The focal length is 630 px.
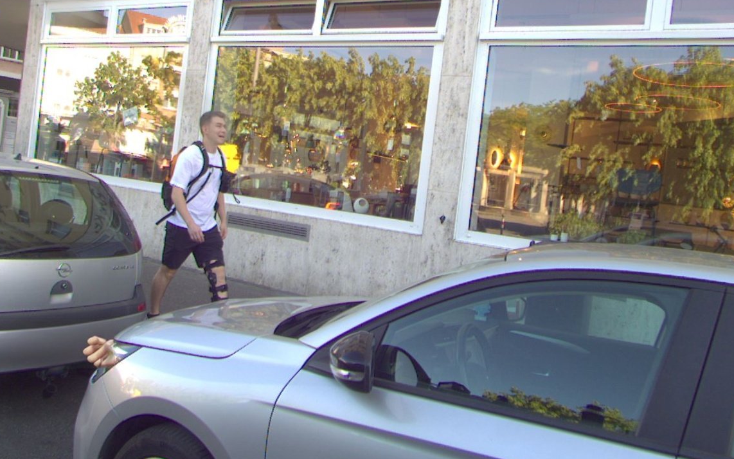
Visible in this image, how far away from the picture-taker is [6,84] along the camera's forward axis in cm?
2483

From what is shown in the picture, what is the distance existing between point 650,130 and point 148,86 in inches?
483

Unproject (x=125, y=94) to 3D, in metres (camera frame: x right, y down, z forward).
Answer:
(-4.41, -2.37, 11.30)

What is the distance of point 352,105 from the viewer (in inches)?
859

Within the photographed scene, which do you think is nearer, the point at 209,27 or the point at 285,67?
the point at 209,27

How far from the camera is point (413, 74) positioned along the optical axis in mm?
11505

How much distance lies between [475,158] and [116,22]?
19.1 ft

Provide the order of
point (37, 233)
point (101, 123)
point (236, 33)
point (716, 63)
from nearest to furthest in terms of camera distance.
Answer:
point (37, 233), point (716, 63), point (236, 33), point (101, 123)

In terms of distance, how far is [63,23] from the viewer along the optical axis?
999 cm

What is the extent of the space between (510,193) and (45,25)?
48.0ft

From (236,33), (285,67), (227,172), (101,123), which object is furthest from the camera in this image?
(285,67)

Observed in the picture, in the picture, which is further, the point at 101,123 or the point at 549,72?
the point at 549,72

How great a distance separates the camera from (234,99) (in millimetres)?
8529

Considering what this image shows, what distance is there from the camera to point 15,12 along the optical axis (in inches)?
427

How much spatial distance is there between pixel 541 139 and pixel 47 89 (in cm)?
842

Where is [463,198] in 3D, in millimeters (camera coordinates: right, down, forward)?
(966, -309, 6460)

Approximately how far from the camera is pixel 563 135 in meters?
11.2

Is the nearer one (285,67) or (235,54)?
(235,54)

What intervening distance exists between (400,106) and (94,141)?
5968 mm

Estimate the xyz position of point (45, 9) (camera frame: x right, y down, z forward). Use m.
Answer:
(-5.10, -3.35, 9.71)

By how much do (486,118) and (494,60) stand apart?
628 millimetres

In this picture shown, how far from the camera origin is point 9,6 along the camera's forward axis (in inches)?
414

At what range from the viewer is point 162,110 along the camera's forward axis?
1566cm
